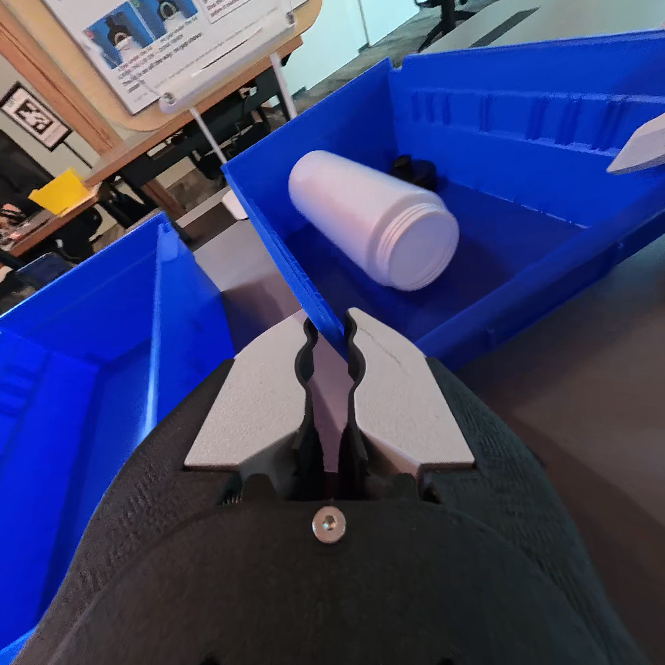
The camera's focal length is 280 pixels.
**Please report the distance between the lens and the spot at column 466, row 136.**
25.0cm.

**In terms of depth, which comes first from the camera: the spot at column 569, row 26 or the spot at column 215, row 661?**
The spot at column 215, row 661.

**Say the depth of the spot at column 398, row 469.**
6.5cm.

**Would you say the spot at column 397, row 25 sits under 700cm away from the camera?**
Yep.

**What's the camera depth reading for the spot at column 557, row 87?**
17.5cm.

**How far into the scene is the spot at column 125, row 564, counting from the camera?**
4.8cm.

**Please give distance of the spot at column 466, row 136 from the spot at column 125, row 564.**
33.4cm.

